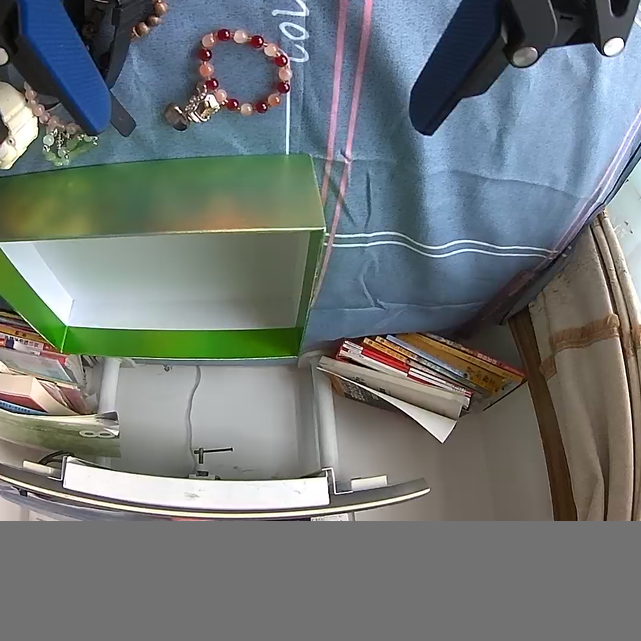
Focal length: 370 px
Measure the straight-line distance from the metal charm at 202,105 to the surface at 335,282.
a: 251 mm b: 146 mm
a
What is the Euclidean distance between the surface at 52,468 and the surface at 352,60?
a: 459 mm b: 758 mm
a
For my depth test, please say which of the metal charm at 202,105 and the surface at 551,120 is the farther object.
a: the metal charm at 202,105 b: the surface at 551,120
b
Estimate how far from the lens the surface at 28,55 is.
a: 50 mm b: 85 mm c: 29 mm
a
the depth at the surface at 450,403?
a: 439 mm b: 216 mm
a
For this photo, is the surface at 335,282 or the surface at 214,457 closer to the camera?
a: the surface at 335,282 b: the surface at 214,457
a
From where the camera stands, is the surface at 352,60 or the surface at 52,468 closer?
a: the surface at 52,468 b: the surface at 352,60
b
